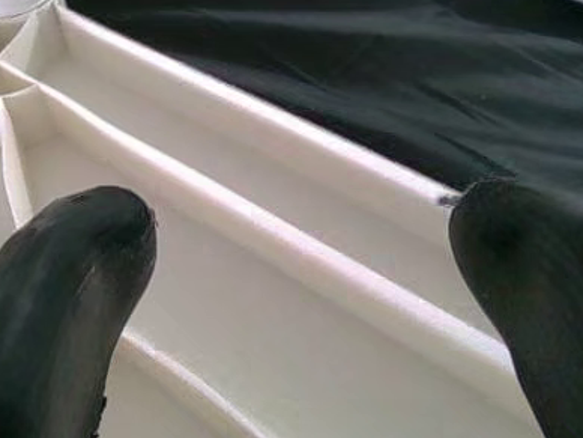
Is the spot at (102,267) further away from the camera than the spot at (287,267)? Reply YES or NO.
NO.
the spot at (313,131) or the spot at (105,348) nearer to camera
The spot at (105,348).
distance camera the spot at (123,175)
27.0 centimetres.
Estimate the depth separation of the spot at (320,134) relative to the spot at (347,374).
4.5 centimetres.
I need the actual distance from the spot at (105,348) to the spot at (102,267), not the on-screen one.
1.2 centimetres.
